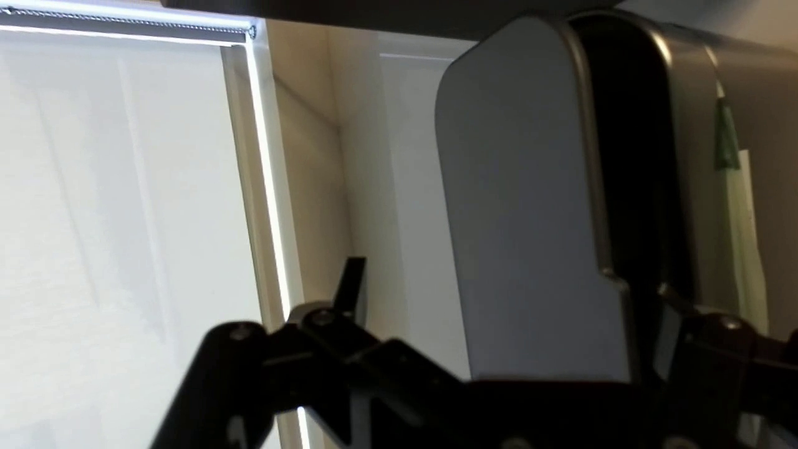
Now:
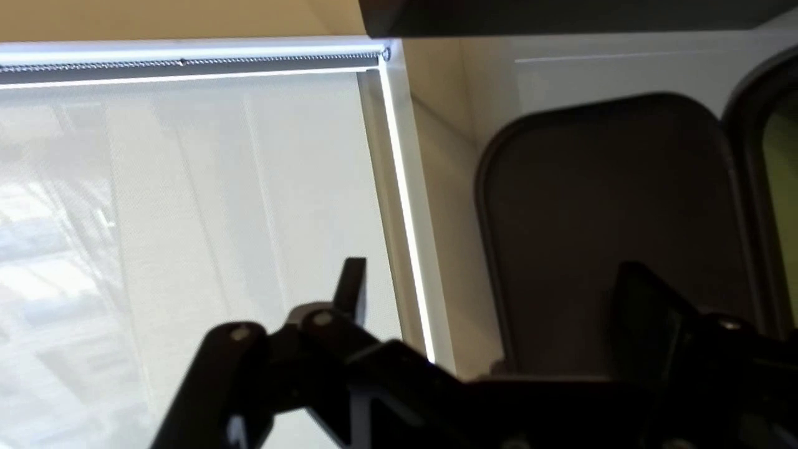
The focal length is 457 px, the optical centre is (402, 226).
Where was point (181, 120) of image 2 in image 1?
[13, 73]
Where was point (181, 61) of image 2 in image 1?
[9, 9]
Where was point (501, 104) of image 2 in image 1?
[360, 94]
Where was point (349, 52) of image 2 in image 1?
[213, 25]
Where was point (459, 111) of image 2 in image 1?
[323, 97]
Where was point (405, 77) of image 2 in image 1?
[268, 57]
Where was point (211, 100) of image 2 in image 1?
[52, 57]
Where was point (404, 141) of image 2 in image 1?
[268, 120]
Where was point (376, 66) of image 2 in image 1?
[243, 43]
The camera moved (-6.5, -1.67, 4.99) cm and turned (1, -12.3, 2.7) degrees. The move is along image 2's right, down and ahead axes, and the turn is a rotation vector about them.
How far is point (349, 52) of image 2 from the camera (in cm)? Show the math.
Match in image 1: (213, 25)
Lens distortion: small
With the camera's turn undone = (213, 25) rotated by (-1, 12.3, -2.7) degrees = (313, 53)
Parallax in x = 313 - 349 = -36 px
Pixels from centre = 313 - 402 = -89 px
Depth = (focal length · move right - pixels from centre · move ahead) / parallax = (457 · (-6.5) - (-89) · 4.99) / (-36) = (-2970.5 - (-444.11)) / (-36) = -2526.39 / (-36) = 70.2 cm
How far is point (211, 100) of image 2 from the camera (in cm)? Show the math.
Match in image 1: (52, 57)
Lens distortion: small
With the camera's turn undone = (52, 57) rotated by (-1, 12.3, -2.7) degrees = (183, 99)
Parallax in x = 183 - 211 = -28 px
Pixels from centre = 183 - 402 = -219 px
Depth = (focal length · move right - pixels from centre · move ahead) / parallax = (457 · (-6.5) - (-219) · 4.99) / (-28) = (-2970.5 - (-1092.81)) / (-28) = -1877.69 / (-28) = 67.1 cm
